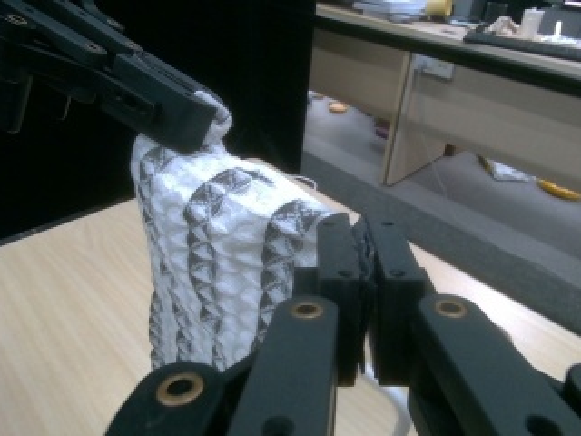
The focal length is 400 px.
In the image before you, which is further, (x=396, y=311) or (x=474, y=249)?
(x=474, y=249)

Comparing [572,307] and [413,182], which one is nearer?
[572,307]

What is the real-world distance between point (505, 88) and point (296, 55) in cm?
78.8

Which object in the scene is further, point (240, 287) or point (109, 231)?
point (109, 231)

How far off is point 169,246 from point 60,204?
49.06 inches

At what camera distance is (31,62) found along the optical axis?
0.140 m

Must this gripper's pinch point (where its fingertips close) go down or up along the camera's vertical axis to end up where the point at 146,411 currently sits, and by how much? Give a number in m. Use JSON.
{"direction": "down", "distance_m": 0.018}

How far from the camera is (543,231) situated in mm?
1701

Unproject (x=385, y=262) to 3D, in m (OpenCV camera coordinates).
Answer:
(0.019, 0.009, 0.079)

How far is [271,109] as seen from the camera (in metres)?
1.640

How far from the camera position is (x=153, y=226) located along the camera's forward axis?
0.526 ft

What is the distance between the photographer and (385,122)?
2.521 m

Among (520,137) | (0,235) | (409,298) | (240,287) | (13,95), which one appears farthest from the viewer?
(520,137)

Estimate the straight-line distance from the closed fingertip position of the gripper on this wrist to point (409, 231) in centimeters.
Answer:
163.7

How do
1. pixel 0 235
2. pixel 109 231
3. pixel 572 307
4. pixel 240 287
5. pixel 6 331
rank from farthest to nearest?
pixel 572 307
pixel 0 235
pixel 109 231
pixel 6 331
pixel 240 287

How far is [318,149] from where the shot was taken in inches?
89.13

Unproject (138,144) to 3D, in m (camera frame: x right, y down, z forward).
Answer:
(-0.063, -0.031, 0.169)

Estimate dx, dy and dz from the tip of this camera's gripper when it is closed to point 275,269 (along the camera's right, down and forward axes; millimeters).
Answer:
(-21, 9, 11)

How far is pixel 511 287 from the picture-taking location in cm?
140.8

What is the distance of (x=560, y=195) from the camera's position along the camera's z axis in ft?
6.415

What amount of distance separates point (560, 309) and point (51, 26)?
1620 millimetres

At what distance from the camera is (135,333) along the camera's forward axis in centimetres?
45.3

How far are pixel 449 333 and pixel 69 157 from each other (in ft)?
4.266

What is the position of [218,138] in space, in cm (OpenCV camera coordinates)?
(-3.0, -3.3, 16.8)

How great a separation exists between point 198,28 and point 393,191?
1.125m

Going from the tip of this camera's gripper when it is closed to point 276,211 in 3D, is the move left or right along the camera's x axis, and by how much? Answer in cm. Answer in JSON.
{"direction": "left", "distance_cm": 2.1}

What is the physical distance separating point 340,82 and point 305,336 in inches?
79.57
